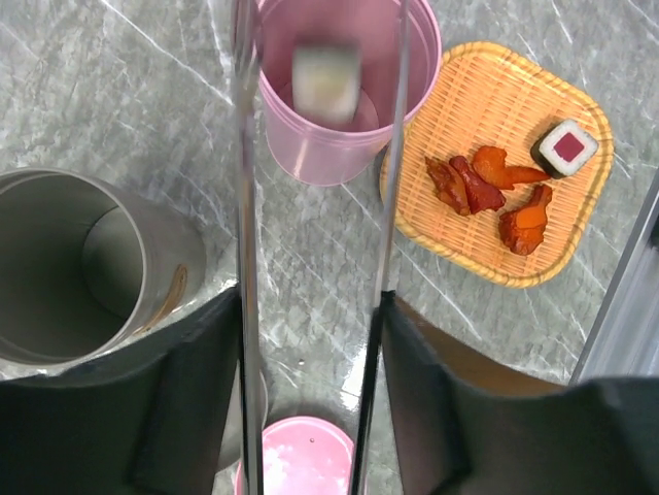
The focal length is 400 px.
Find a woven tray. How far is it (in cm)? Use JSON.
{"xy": [492, 97], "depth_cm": 38.0}
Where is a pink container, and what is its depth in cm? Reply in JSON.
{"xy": [319, 155], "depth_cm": 26.5}
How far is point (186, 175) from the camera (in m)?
0.36
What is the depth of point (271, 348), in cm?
36.9
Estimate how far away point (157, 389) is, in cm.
7.5
